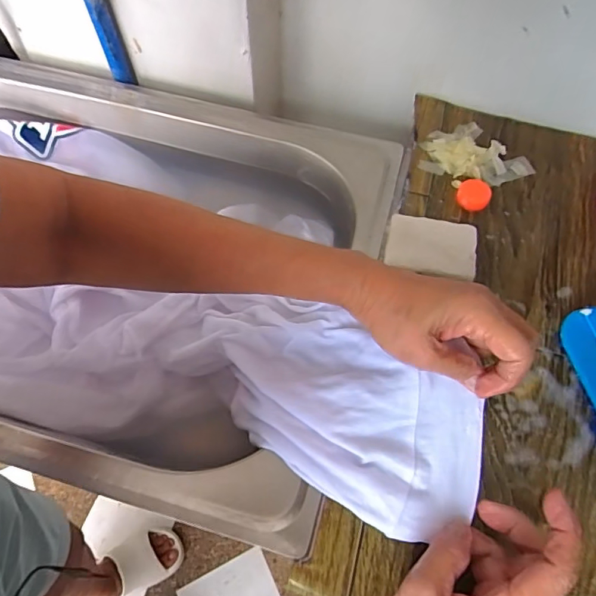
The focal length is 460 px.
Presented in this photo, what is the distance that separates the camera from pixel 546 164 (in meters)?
0.489

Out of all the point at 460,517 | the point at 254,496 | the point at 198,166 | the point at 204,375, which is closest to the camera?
the point at 460,517

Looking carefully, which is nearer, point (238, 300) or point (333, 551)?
point (333, 551)

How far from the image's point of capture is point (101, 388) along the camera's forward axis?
0.427 metres

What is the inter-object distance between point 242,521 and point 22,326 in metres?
0.287

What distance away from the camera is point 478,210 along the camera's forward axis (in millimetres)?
452

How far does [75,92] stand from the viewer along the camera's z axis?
52.9cm

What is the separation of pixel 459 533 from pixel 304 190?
0.374 metres

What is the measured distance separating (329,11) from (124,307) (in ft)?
1.246

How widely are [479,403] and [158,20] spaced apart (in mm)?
481

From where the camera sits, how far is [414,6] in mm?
456

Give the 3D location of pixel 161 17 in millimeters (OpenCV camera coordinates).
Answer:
(-141, -290, 474)

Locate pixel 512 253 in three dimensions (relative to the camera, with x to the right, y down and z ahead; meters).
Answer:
(0.204, -0.042, 0.435)

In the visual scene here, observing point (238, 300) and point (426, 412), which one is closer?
point (426, 412)

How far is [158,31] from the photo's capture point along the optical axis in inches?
19.25

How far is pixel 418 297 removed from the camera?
297 millimetres

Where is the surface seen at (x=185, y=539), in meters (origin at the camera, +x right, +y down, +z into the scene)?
(-0.259, 0.556, 1.054)

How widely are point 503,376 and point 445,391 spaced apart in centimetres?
4.8

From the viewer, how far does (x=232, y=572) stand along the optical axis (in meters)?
1.022

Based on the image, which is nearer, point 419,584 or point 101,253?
point 419,584

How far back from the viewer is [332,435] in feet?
1.075

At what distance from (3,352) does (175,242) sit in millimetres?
241

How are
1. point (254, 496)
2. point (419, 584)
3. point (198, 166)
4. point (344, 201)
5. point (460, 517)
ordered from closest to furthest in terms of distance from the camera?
1. point (419, 584)
2. point (460, 517)
3. point (254, 496)
4. point (344, 201)
5. point (198, 166)
